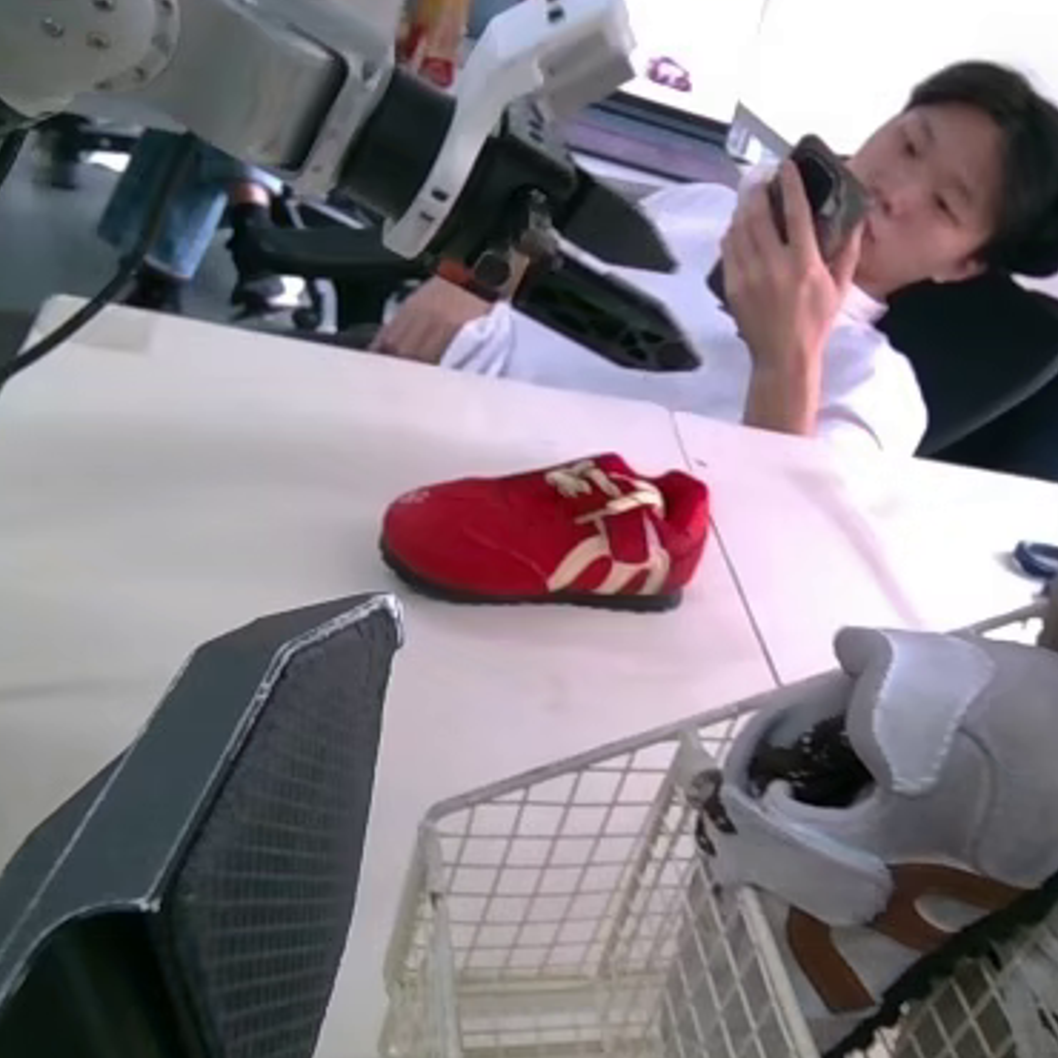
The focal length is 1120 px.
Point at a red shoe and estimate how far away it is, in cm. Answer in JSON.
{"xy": [599, 536], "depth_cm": 55.0}
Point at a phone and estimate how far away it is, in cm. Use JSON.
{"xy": [842, 195], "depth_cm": 81.7}
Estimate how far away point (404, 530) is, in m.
0.533
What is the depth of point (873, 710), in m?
0.223
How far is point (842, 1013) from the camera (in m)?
0.269
